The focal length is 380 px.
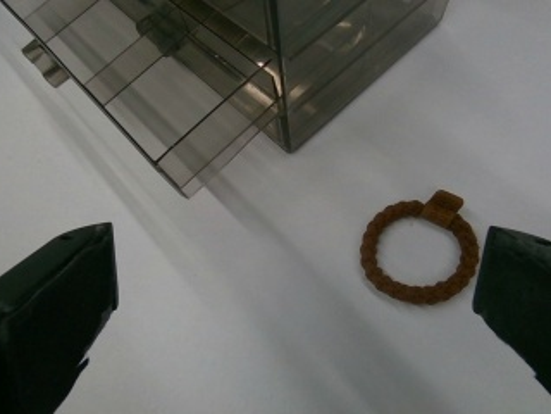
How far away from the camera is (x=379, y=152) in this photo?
0.684 feet

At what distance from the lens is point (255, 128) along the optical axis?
174 millimetres

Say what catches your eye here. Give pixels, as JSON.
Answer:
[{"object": "brown braided ring", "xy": [417, 252]}]

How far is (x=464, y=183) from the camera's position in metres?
0.197

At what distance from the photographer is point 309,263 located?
0.188m

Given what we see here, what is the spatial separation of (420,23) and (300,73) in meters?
0.103

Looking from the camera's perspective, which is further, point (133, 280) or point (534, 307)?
point (133, 280)

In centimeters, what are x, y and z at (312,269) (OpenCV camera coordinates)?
(1.8, 3.1, 18.6)

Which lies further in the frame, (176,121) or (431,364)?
(176,121)

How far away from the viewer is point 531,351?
3.07 inches

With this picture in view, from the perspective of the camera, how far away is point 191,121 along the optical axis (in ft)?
0.752

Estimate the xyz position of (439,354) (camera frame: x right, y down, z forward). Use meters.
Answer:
(0.071, 0.064, 0.166)

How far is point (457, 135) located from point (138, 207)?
181 mm

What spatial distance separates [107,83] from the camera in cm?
25.0

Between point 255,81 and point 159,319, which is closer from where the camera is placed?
point 255,81

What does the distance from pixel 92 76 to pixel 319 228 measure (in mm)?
191

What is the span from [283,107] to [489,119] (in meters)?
0.119

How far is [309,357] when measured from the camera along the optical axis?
6.72 inches
